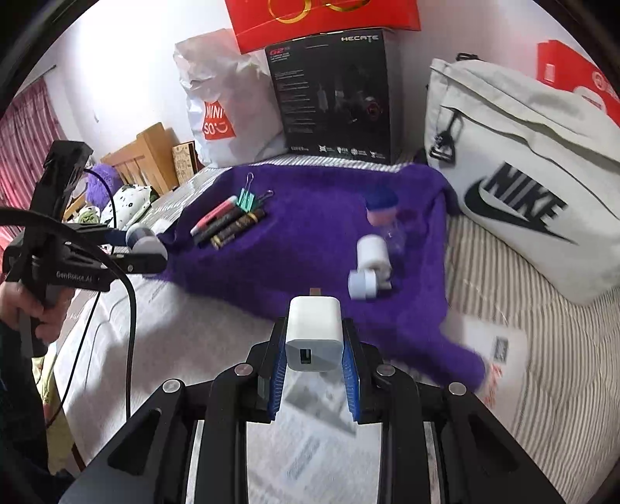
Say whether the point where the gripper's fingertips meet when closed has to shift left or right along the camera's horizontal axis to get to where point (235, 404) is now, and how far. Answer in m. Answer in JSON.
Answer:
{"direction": "left", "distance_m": 0.025}

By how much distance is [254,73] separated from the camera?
328 mm

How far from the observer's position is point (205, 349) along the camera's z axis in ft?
0.645

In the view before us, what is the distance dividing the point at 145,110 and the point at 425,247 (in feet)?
3.870

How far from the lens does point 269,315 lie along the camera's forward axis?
0.650ft

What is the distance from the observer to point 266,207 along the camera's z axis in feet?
1.059

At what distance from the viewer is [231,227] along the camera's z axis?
291 millimetres

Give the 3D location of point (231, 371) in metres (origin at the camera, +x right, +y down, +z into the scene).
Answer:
(-0.029, 0.037, 0.073)

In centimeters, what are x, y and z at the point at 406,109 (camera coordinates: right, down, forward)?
(16.4, -27.6, 34.1)

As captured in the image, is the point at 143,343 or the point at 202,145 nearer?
the point at 143,343

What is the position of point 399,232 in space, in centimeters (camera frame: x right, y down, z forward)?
(8.2, -3.0, 22.1)

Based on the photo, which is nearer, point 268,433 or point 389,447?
point 389,447

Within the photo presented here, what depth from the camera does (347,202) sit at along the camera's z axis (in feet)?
0.976

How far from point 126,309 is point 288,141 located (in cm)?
41.0

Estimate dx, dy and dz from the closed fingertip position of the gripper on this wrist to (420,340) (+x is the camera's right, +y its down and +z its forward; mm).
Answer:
(67, 13, 8)

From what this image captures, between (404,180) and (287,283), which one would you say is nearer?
(287,283)

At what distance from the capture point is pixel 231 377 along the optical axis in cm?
7.0

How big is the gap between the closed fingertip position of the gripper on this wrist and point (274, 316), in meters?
0.076

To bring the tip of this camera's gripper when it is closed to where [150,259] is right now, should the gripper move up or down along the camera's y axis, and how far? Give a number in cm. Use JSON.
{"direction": "up", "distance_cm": 4.0}

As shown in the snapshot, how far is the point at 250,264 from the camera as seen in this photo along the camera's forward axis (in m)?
0.253

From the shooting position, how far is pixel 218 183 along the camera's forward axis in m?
0.350

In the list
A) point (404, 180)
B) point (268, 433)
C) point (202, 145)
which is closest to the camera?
point (268, 433)

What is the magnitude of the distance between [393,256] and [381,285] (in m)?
0.042

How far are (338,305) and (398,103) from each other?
1.213ft

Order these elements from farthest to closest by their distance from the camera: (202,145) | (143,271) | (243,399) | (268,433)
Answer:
(202,145) → (143,271) → (268,433) → (243,399)

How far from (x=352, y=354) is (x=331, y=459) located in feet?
0.345

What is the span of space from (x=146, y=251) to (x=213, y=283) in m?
0.072
